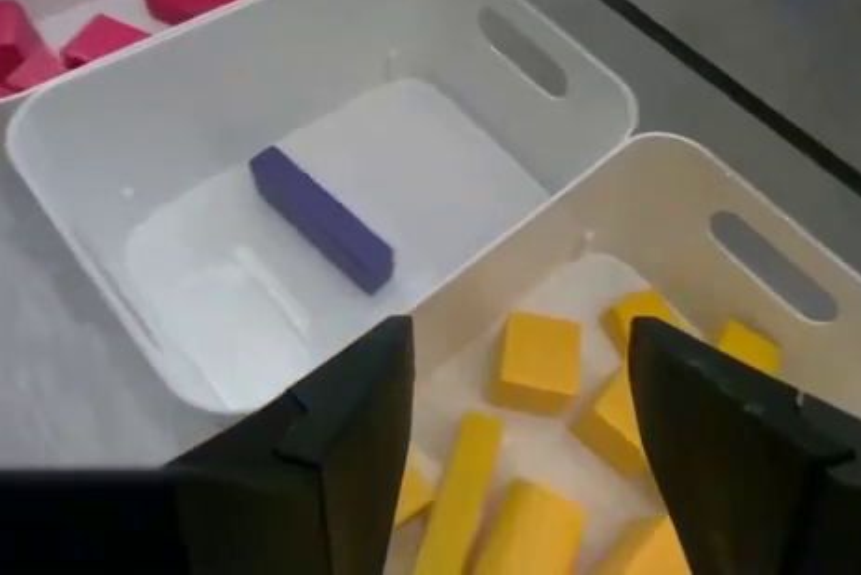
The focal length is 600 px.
From the camera's view, does putting your hand on the right side of the purple block seen at (298, 196) and pushing move the purple block seen at (298, 196) toward the yellow block seen at (454, 518)?
A. no
B. yes
Answer:
A. no
Rotate this image 180 degrees: would the yellow block seen at (454, 518) then appear lower than the purple block seen at (298, 196)?
A. yes
B. no
Answer:
B. no
If the camera image is displayed rotated a half-turn, which side, right or left, would the purple block seen at (298, 196) be on relative to the yellow block seen at (454, 518)?
A. left
B. right
Answer:
B. right
Cropping slivers off the image's lower edge, which object is lost sooner, the purple block seen at (298, 196) or the yellow block seen at (454, 518)?
A. the yellow block
B. the purple block
Answer:
A. the yellow block
